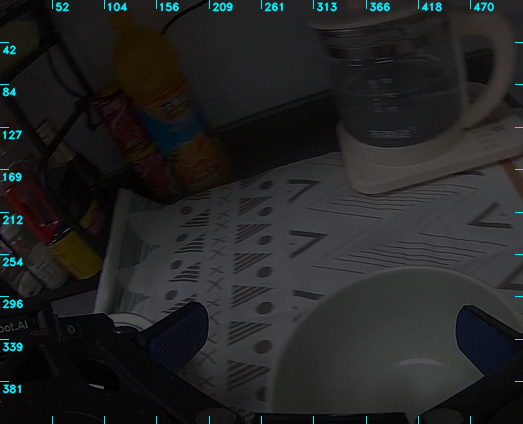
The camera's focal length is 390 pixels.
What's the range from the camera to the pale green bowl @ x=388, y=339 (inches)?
It's 9.5 in away.
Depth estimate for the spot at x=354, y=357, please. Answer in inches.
9.4 in or so.
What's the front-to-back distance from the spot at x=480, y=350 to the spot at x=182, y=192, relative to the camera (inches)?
About 18.4 in further away.
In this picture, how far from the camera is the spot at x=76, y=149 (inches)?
21.8 in or so.
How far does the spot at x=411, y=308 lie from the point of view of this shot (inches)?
It's 9.0 in away.
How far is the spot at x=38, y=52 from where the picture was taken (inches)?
The camera is 16.3 in from the spot at x=38, y=52.
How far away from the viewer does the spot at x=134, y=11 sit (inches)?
The spot at x=134, y=11 sits about 17.5 in away.
